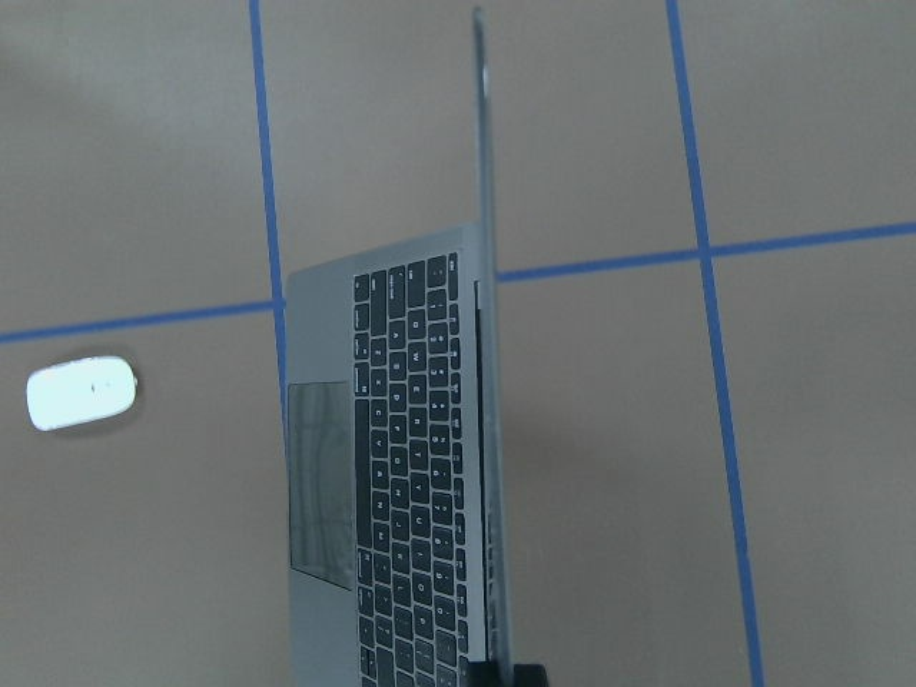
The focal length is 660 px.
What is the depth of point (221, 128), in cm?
64.5
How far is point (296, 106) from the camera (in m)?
0.638
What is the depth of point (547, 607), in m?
0.585
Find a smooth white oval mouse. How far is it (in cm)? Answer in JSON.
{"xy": [88, 390], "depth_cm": 61.3}
